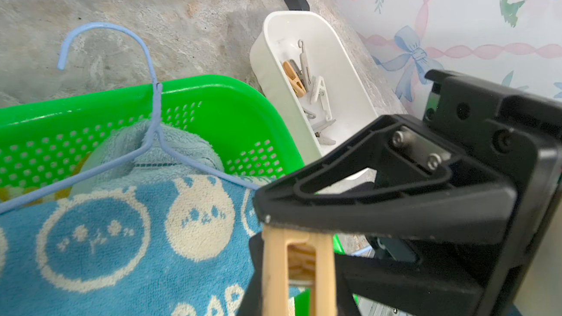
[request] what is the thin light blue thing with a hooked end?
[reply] it's a clothes hanger.
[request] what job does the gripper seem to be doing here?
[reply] it seems to be hanging up or clipping laundry.
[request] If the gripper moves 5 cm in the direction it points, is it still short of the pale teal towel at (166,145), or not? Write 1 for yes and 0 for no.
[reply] 1
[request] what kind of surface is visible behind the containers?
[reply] a mottled grey surface
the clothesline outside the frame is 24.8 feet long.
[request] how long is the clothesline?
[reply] the clothesline is 24.8 feet long.
